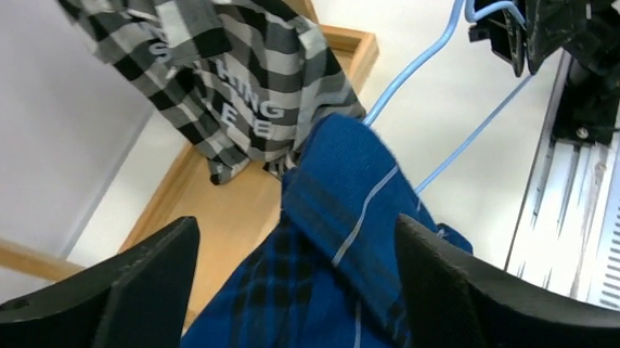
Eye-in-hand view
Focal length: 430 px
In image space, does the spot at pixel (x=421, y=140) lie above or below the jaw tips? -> above
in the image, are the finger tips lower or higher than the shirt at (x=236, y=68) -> lower
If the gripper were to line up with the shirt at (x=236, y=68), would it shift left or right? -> left
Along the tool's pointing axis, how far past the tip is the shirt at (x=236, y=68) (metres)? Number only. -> 0.329
